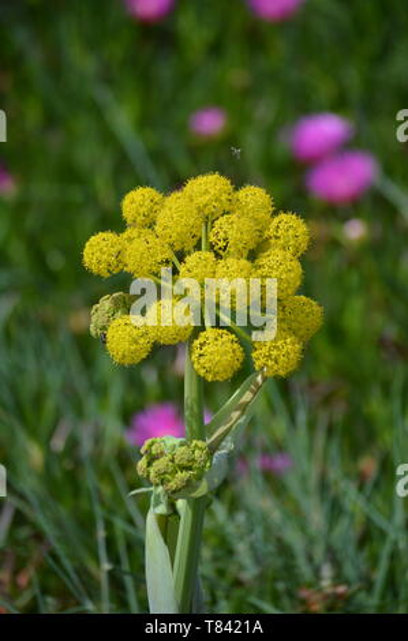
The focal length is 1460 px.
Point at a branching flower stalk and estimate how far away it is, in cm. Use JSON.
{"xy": [210, 341], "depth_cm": 57.9}
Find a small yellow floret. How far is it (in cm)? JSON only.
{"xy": [179, 222], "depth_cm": 59.2}
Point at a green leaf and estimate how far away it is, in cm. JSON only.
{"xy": [158, 570], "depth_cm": 61.3}
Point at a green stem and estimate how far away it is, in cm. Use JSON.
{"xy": [190, 506], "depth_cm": 61.8}
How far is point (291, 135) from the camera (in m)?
1.425
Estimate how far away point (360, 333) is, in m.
1.151
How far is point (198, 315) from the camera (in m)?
0.591
